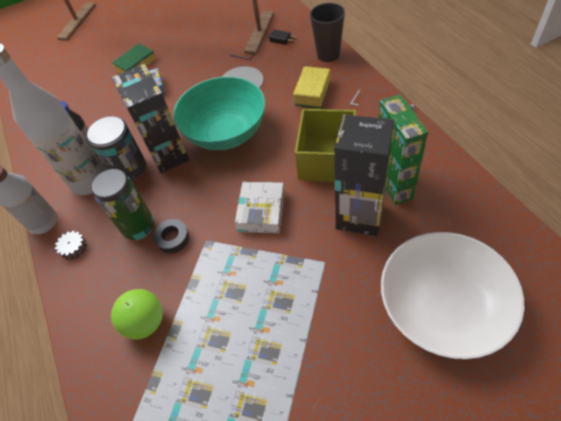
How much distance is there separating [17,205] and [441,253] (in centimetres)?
70.2

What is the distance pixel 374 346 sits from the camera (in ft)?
2.145

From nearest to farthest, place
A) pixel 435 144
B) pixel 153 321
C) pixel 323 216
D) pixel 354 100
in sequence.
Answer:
pixel 153 321, pixel 323 216, pixel 435 144, pixel 354 100

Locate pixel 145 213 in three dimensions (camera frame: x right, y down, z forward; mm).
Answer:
(-231, 5, 773)

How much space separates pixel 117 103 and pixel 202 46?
0.255 metres

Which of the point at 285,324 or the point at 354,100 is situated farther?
the point at 354,100

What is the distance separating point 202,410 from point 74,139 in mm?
500

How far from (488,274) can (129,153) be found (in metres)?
0.642

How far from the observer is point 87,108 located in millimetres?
1025

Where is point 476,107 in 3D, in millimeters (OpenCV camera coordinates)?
(805, -423, 1863)

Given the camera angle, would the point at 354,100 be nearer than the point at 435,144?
No

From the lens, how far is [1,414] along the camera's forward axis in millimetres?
1365

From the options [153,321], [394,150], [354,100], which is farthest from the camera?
[354,100]

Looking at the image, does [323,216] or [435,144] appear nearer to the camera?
[323,216]

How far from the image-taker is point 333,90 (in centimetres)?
96.9

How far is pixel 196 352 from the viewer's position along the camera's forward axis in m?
0.678

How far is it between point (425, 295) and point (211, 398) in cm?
34.8

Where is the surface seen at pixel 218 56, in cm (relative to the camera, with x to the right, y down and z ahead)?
(-14.7, -36.6, 108.0)

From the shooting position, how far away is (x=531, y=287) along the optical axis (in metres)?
0.678

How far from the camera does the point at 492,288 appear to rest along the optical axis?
66.8 cm

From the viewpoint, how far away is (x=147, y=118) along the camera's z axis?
781 millimetres

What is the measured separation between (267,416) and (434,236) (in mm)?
359

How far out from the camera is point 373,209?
695mm
